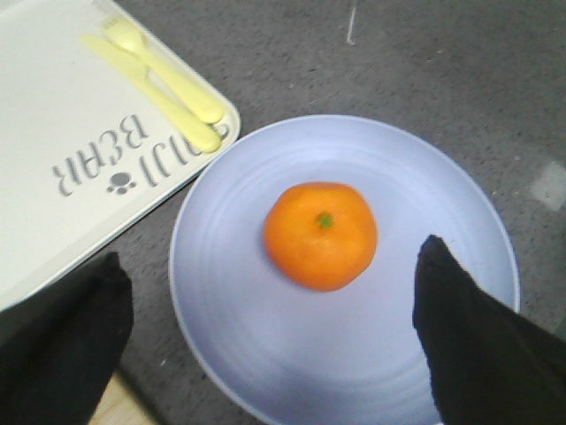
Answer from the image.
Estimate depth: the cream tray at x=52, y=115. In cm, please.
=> 35.5 cm.
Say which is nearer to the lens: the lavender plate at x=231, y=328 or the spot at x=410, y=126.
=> The lavender plate at x=231, y=328.
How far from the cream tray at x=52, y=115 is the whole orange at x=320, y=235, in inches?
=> 9.8 in.
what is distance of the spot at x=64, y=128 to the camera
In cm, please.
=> 35.0 cm.
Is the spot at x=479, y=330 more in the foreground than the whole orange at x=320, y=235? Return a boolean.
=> True
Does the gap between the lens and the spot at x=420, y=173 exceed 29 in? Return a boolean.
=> False
